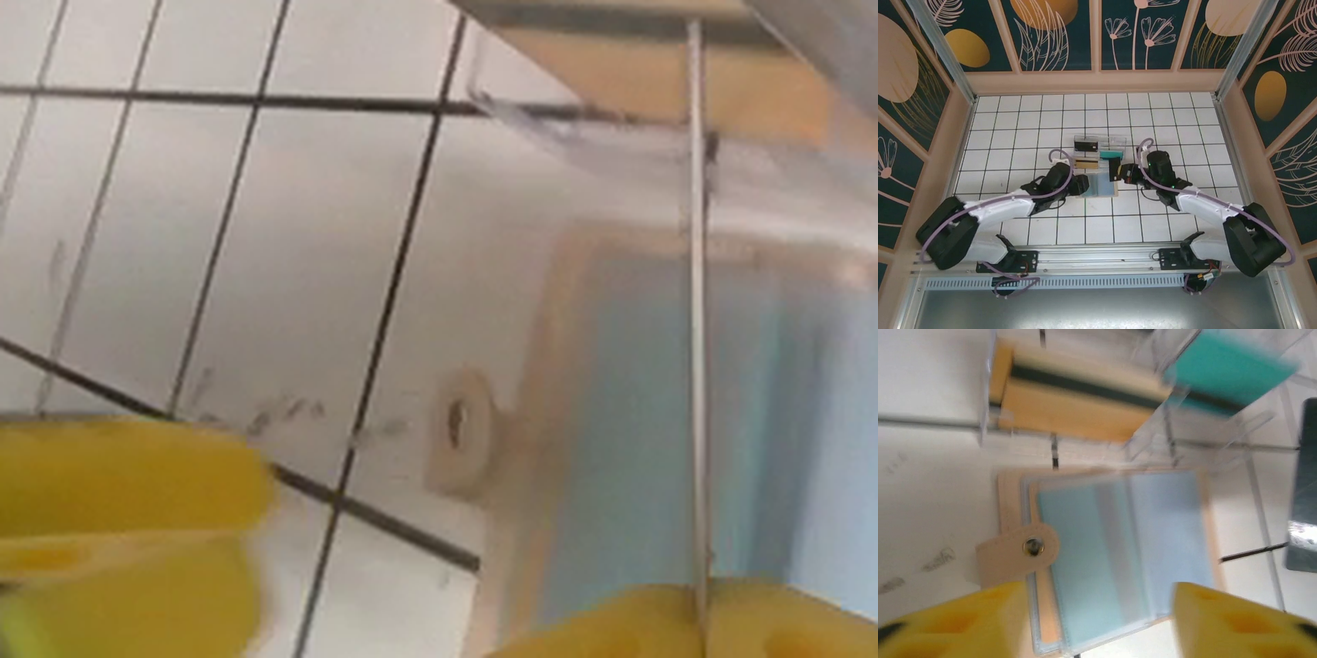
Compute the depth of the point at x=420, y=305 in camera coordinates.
I'd estimate 33.0 cm.

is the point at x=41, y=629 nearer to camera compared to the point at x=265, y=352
Yes.

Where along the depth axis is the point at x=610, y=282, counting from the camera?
I'd estimate 27.7 cm.

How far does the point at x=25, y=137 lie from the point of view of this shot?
I'd say 58.7 cm.

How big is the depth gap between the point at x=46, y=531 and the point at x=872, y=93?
4.1 cm behind.

